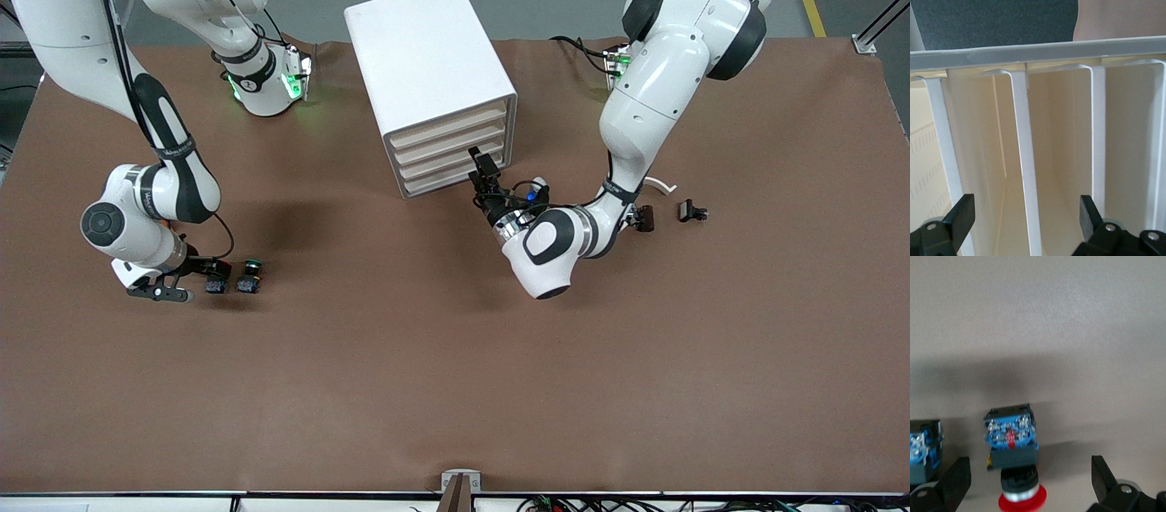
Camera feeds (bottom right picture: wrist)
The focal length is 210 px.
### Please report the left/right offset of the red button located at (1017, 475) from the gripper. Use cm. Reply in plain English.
The side-to-side move that centers the gripper on the red button located at (1017, 475) is 1 cm to the left.

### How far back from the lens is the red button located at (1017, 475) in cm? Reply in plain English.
The distance from the camera to the red button located at (1017, 475) comes out to 15 cm.

